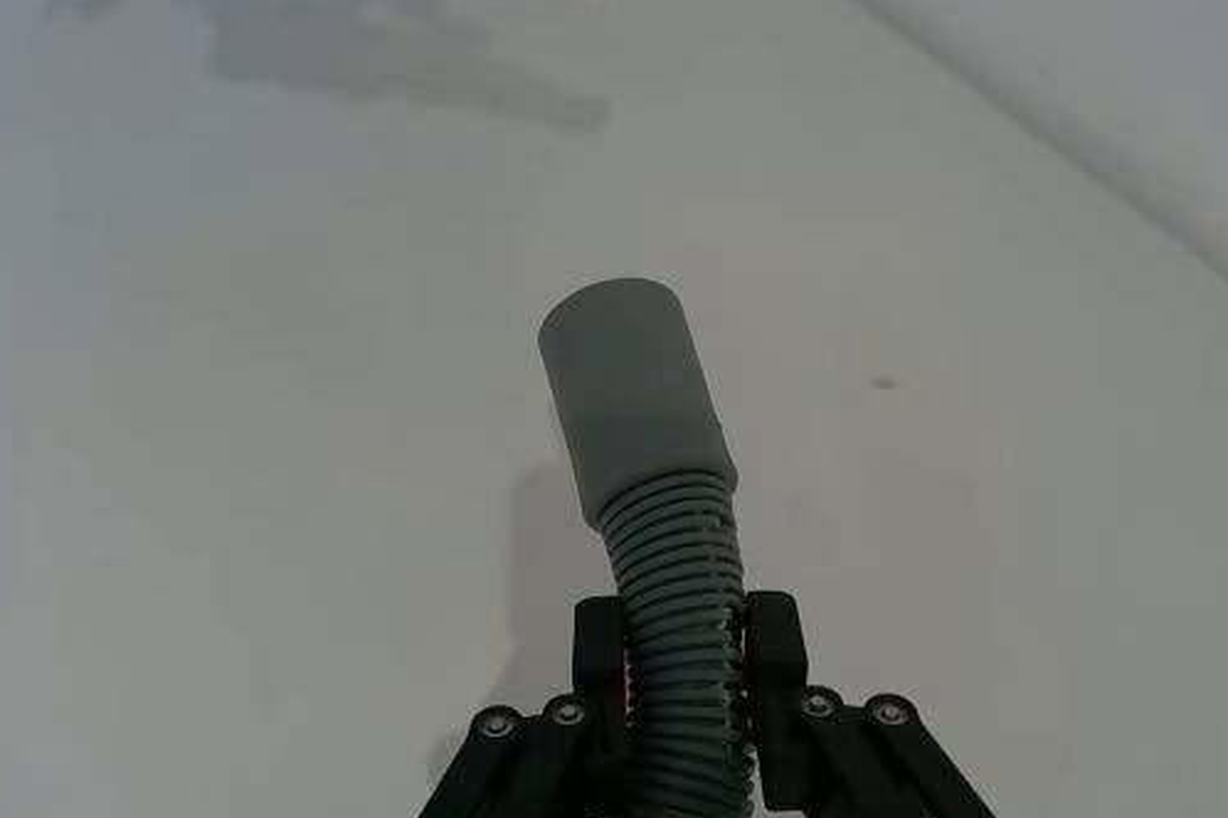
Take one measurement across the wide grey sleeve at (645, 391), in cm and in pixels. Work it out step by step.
Actual size ~ 2.7 cm
Opposite edges: (558, 419), (704, 373)
Apparent size = sqrt((704 - 558)**2 + (419 - 373)**2) = 153 px
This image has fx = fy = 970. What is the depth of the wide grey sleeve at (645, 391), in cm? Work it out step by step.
Distance = focal length * actual size / apparent size = 970 * 2.7 / 153 = 17.1 cm
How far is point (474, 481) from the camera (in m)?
0.249
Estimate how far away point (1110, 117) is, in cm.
34.0
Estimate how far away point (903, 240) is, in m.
0.308
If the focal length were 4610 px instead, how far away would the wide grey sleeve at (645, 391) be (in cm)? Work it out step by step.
Distance = focal length * actual size / apparent size = 4610 * 2.7 / 153 = 81.4 cm
